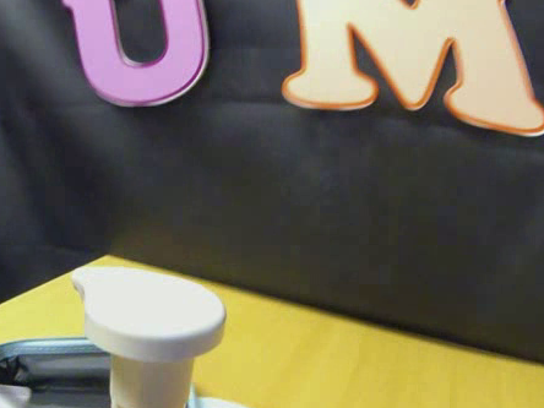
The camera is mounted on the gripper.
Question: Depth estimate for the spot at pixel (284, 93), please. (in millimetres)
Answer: Around 544 millimetres.

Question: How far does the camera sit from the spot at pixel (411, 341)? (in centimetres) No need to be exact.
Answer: It's 55 centimetres away.

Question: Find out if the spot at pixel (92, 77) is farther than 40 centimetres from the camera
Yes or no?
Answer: yes

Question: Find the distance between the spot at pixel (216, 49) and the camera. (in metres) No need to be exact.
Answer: 0.56 metres.

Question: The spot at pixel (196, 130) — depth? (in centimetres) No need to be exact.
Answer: Somewhere near 60 centimetres.

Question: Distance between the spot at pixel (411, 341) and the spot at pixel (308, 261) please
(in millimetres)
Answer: Around 216 millimetres.

